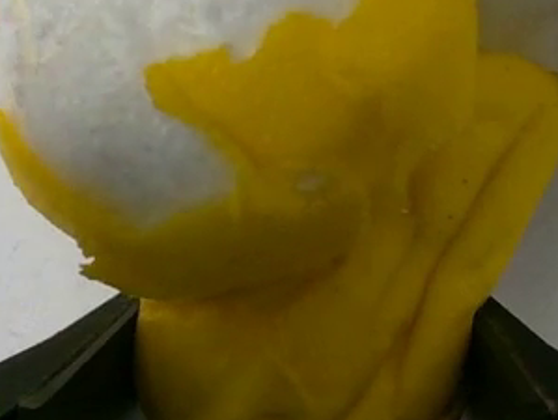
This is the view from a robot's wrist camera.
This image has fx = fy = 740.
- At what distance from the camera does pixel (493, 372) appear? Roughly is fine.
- Depth: 0.09m.
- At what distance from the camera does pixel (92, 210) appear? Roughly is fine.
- Depth: 0.09m.
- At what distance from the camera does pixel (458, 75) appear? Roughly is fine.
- Depth: 0.09m.
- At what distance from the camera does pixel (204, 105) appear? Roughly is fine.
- Depth: 0.08m.
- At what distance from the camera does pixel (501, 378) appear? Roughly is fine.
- Depth: 0.09m.
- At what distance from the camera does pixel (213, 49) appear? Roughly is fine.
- Depth: 0.08m.
